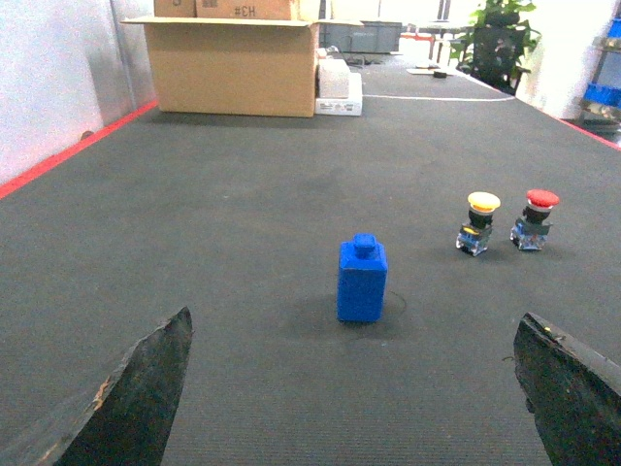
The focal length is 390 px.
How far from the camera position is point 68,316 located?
1.361 ft

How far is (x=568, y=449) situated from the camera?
0.265ft

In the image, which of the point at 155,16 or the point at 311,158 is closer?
the point at 311,158

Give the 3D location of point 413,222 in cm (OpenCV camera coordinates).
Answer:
(14.5, -3.1, 60.9)

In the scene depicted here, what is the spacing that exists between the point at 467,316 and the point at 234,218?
1.195ft

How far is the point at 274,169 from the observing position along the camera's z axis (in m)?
0.795

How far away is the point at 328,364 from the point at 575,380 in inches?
12.17

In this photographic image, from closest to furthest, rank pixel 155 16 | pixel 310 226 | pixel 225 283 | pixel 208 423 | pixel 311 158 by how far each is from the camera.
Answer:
pixel 208 423 → pixel 225 283 → pixel 310 226 → pixel 311 158 → pixel 155 16

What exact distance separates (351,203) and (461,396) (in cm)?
38.7

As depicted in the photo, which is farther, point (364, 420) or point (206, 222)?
point (206, 222)

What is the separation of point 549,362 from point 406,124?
111.7cm

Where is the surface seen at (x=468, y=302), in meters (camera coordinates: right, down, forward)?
(0.169, 0.068, 0.448)

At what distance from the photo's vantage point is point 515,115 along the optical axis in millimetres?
1265

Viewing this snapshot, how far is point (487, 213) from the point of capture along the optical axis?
0.497 m

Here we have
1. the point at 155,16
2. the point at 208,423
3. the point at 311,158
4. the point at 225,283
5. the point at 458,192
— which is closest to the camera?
the point at 208,423

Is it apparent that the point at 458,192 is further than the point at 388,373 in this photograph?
Yes

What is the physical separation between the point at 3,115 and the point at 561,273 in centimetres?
95.4

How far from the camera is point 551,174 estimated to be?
0.818 m

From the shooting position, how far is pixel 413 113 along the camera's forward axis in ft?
4.095

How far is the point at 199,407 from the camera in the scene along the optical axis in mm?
331

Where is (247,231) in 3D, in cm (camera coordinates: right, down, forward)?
(-10.6, -1.7, 57.7)

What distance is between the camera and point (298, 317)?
423mm

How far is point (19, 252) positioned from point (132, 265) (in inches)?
6.32
